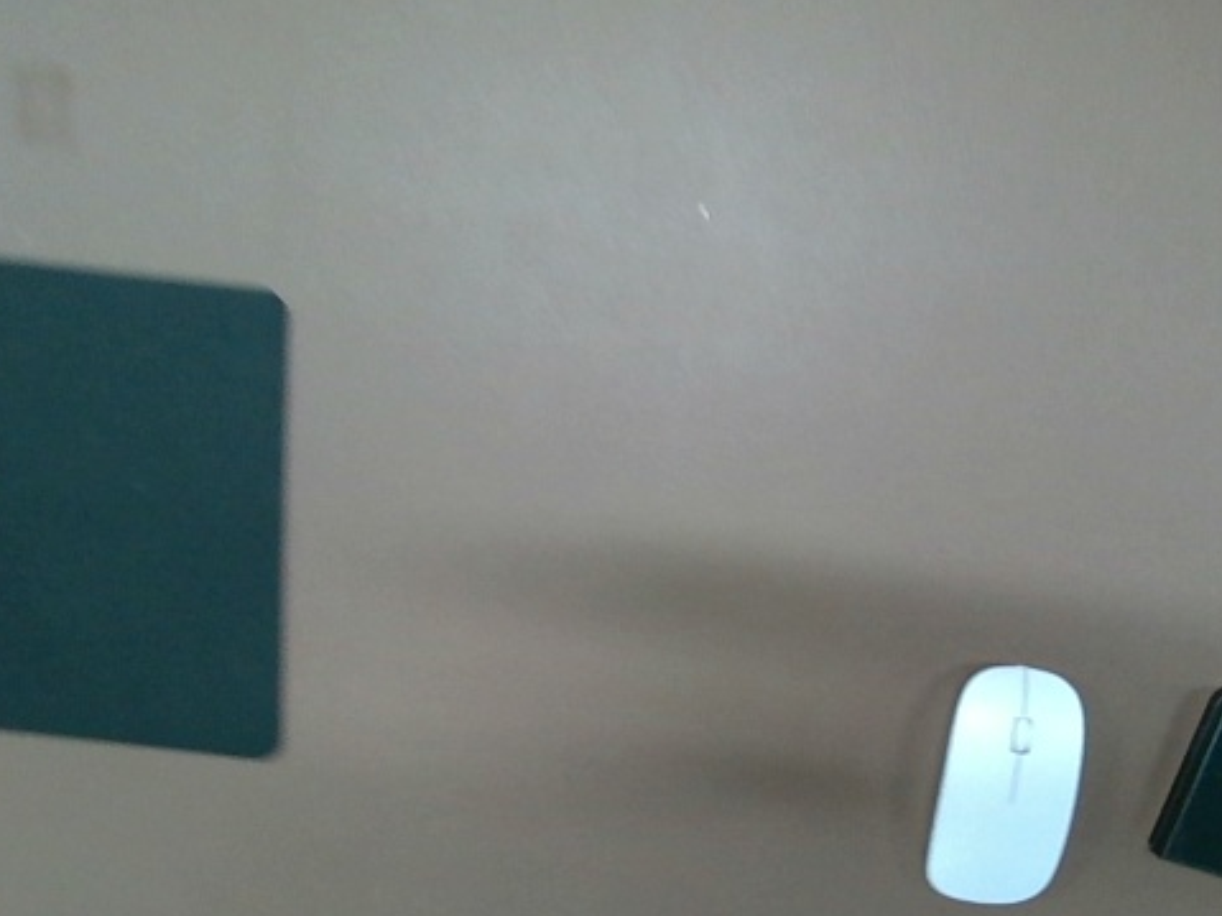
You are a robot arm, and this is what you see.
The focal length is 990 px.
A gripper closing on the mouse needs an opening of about 60 millimeters.
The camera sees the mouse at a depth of 428 millimeters.
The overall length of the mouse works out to 111 millimeters.
